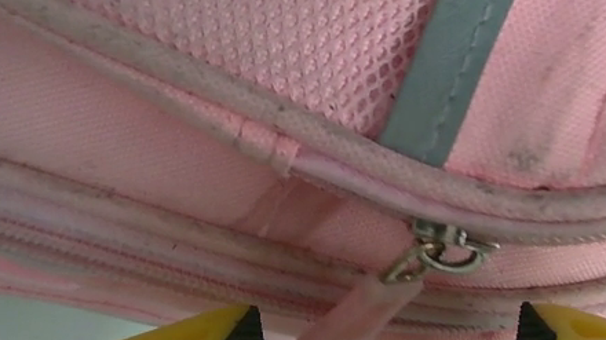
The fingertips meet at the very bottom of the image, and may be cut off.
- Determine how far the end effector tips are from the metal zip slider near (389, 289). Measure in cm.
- 0.7 centimetres from the fingertips.
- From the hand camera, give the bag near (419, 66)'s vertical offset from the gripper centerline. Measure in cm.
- Looks like 4.6 centimetres up.
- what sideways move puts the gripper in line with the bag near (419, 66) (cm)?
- Roughly 0.4 centimetres right.
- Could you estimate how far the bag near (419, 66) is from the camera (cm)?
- Roughly 7.9 centimetres.
